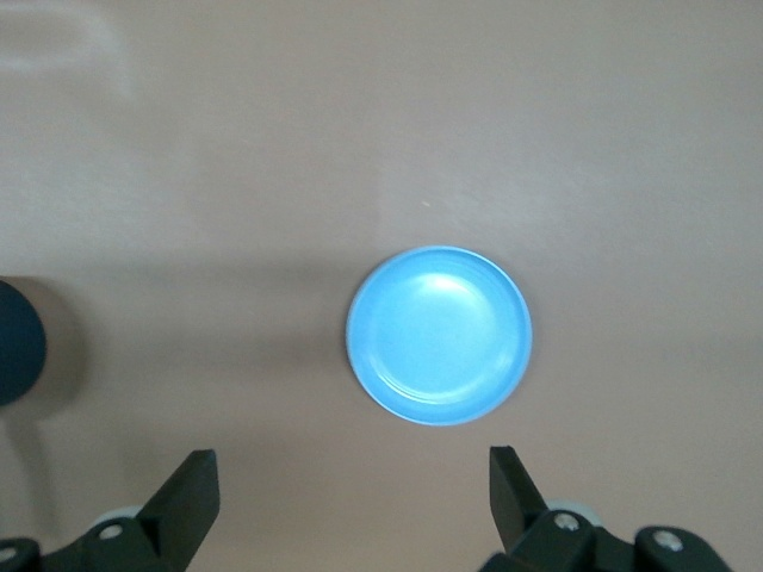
left/right distance from the fingertips to the plate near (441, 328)
(in cm) Positive means left.
Answer:
-8
find the forward offset of the plate from the fingertips along the gripper's axis
(in cm)
Answer:
34
